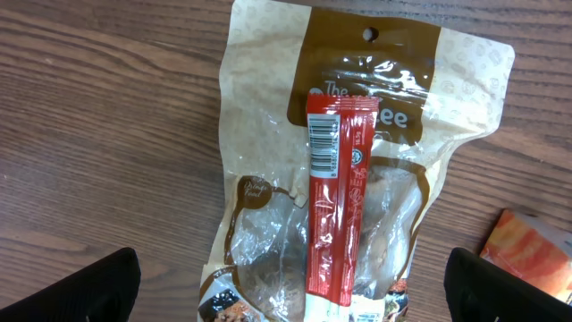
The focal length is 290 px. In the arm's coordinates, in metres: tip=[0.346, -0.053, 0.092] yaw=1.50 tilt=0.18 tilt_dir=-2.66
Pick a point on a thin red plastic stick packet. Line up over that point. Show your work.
Thin red plastic stick packet: at (342, 115)
Where the gripper would land: (297, 184)
Gap right in the image: about 0.021 m
Gap up in the image: about 0.041 m
Image right, in the arm's axes = (cos(yaw), sin(yaw)) = (cos(1.50), sin(1.50)) = (0.071, 0.997)
Image up, in the arm's axes = (-sin(yaw), cos(yaw)) = (-0.997, 0.071)
Move = gap right * image right + gap up * image up = 0.021 * (0.071, 0.997) + 0.041 * (-0.997, 0.071) = (-0.039, 0.024) m
Target = tip + move = (0.346, -0.053) + (-0.039, 0.024) = (0.307, -0.029) m
Distance to move = sqrt((-0.039)^2 + 0.024^2) = 0.046 m
Already lined up (within 0.02 m)? 0.046 >= 0.02, so no
